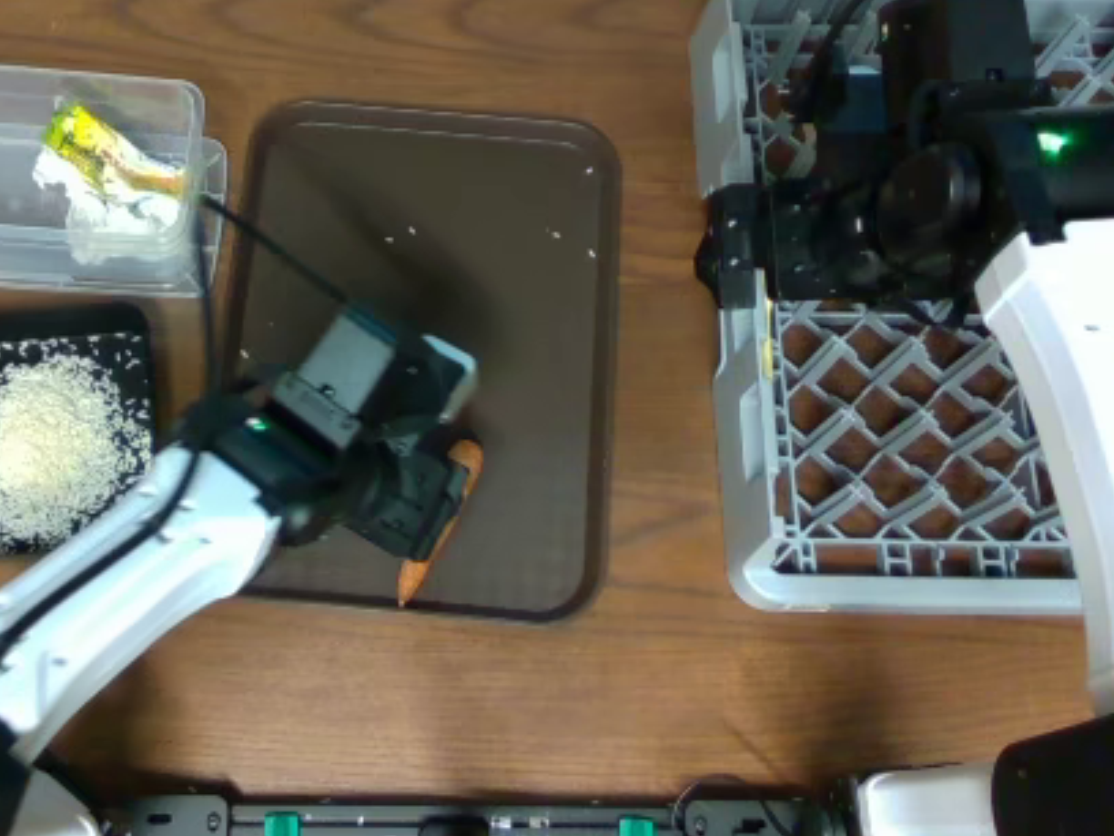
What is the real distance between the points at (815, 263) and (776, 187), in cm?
4.5
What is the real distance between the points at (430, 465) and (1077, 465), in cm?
36.6
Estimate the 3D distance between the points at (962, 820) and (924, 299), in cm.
26.6
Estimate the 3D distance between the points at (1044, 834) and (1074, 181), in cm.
24.4
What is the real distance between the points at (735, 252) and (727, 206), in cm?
2.5
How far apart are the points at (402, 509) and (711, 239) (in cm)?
24.0
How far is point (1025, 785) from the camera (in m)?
0.468
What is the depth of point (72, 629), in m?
0.480
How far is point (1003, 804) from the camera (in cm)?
48.6
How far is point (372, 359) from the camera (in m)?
0.638
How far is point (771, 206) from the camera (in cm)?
65.5
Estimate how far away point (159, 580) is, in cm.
51.5
